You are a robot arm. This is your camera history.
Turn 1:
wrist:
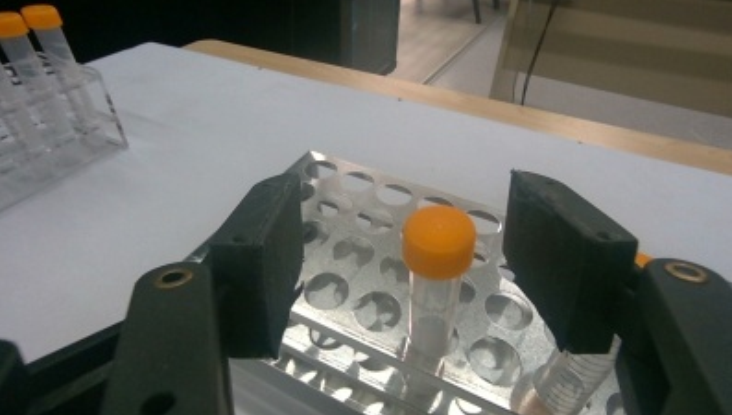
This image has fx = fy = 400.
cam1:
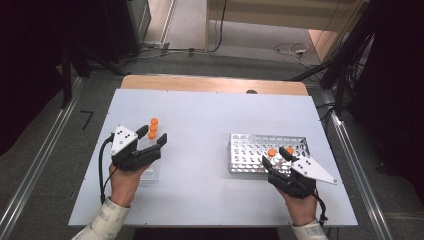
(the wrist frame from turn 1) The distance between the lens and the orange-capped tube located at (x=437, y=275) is 113mm.
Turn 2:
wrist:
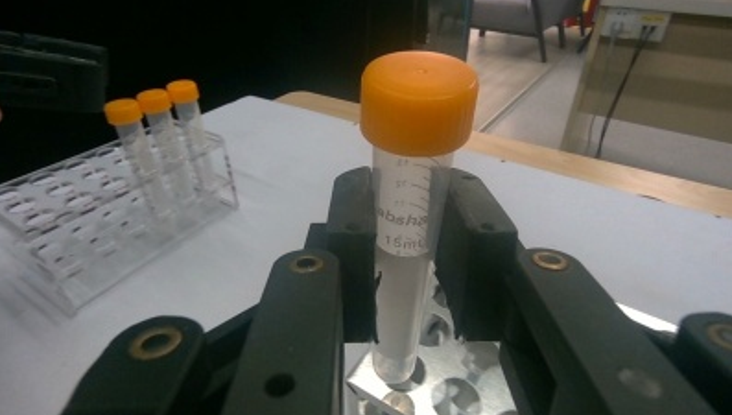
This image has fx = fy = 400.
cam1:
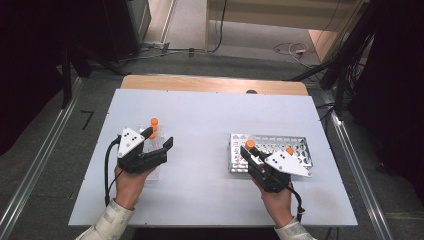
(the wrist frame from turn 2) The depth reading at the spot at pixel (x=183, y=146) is 325mm.
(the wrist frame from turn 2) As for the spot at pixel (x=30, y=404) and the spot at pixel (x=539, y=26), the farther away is the spot at pixel (x=539, y=26).
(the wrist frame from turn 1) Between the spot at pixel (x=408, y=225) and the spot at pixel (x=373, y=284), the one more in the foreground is the spot at pixel (x=408, y=225).
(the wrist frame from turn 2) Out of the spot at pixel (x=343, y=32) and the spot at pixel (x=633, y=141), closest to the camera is the spot at pixel (x=343, y=32).
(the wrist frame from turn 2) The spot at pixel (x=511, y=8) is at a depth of 3014mm.
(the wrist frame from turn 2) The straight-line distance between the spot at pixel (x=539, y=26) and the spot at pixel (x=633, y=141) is 1541mm.
